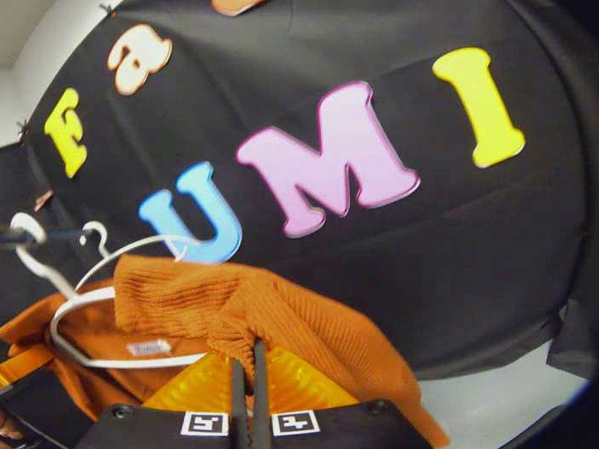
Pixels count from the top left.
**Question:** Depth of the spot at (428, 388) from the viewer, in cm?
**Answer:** about 97.9 centimetres

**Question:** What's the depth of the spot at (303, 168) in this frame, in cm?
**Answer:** about 61.7 centimetres

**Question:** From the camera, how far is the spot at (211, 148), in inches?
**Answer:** about 25.0 inches

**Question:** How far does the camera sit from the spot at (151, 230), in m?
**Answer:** about 0.784 metres

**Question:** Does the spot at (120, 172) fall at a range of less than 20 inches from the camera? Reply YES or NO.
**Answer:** NO

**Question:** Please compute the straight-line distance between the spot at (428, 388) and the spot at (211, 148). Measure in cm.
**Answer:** about 144.3 centimetres

